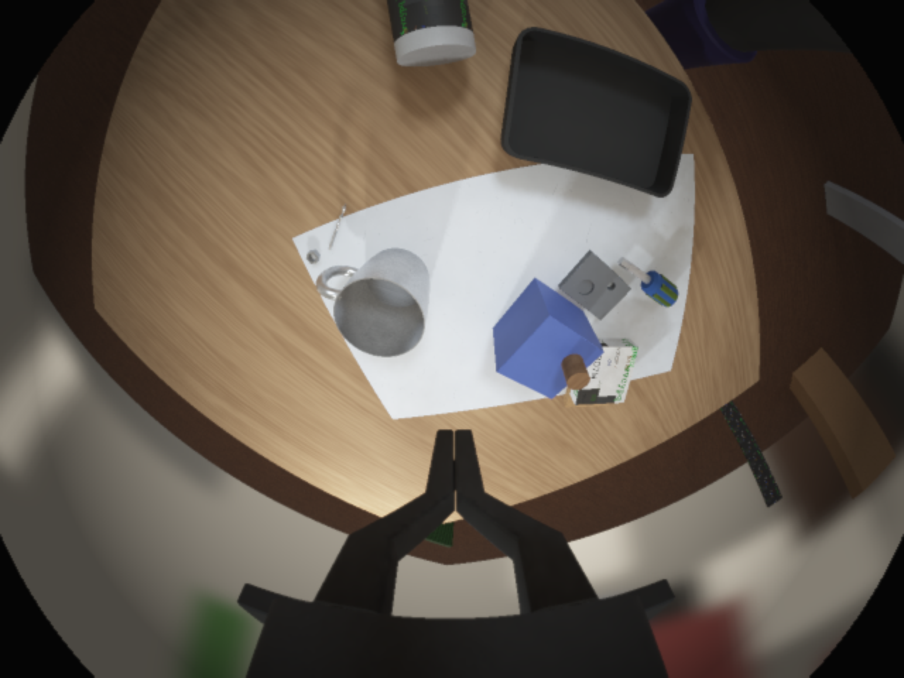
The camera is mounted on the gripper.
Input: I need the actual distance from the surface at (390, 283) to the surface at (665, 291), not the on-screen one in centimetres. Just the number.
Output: 28.2
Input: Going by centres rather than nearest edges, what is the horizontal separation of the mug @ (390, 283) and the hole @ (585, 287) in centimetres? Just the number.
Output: 18.9
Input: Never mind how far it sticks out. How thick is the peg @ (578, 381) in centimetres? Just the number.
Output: 2.1
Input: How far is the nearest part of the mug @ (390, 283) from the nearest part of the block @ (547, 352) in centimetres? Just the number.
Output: 7.6
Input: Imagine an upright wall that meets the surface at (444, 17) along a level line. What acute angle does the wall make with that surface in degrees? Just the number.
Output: 68
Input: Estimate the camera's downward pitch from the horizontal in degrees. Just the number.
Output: 53
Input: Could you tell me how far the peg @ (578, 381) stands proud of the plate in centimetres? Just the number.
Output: 2.4
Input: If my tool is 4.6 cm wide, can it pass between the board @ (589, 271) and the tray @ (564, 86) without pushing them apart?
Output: Yes.
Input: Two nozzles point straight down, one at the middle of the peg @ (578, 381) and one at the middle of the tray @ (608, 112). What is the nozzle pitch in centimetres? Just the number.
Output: 21.2
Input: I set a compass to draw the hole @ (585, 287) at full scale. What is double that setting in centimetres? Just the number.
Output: 1.8
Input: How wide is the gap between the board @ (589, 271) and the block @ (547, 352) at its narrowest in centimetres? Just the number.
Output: 0.5
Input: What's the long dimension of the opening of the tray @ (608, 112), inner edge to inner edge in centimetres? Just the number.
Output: 14.5
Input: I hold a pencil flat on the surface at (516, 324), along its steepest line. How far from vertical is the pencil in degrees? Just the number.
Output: 0
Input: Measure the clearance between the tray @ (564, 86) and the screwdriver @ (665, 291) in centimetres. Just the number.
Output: 6.7
